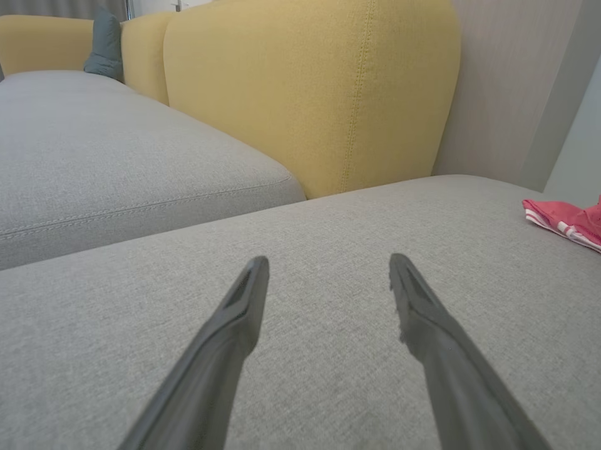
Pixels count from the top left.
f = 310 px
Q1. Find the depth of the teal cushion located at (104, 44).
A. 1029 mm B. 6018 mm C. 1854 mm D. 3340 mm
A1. C.

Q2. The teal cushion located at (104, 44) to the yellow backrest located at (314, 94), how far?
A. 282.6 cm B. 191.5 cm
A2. B.

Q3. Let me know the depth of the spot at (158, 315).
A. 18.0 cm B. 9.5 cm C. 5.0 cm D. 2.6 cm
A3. A.

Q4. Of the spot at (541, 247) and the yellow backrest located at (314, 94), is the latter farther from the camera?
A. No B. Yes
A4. B.

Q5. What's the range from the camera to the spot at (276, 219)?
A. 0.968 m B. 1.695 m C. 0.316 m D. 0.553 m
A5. C.

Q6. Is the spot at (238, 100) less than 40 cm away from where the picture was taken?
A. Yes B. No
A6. B.

